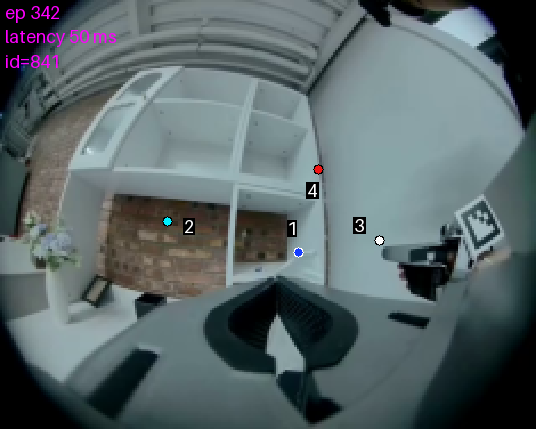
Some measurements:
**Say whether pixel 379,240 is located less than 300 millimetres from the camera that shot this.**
no

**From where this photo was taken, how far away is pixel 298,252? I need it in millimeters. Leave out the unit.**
479

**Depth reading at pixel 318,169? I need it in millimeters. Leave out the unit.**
442

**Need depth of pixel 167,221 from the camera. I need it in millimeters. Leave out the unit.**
489

